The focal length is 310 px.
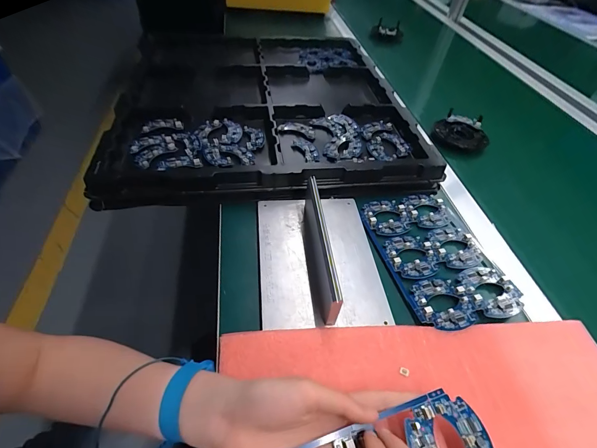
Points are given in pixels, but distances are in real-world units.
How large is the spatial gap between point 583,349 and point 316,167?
14.28 inches

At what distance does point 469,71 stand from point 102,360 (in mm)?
1551

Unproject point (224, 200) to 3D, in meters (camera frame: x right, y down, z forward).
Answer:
(-0.102, -0.033, 0.428)

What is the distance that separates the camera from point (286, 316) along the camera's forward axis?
0.33 meters

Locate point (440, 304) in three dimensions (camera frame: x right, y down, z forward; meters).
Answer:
(0.160, 0.091, 0.350)

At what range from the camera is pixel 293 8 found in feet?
3.09

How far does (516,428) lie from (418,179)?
1.040ft

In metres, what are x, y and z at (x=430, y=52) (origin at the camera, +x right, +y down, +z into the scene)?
(0.557, -0.723, 1.315)

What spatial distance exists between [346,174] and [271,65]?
1.172 feet

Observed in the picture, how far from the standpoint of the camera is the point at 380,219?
43.8 centimetres

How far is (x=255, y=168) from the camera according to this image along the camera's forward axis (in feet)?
1.40

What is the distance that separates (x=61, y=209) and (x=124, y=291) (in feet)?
3.72

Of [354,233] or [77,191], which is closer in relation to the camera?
[354,233]

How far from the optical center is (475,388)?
294 millimetres

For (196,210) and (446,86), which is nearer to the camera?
(196,210)

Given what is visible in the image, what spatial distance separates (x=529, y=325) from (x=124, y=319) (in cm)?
57.2

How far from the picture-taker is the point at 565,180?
0.71 meters

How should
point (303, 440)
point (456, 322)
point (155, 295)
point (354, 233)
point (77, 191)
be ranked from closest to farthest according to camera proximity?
1. point (303, 440)
2. point (456, 322)
3. point (354, 233)
4. point (155, 295)
5. point (77, 191)

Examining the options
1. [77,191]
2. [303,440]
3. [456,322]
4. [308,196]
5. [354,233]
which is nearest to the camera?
[303,440]

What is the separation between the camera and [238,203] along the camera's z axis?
42.9cm

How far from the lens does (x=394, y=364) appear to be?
0.30m

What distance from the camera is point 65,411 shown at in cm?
28.8

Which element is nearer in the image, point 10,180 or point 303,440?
point 303,440
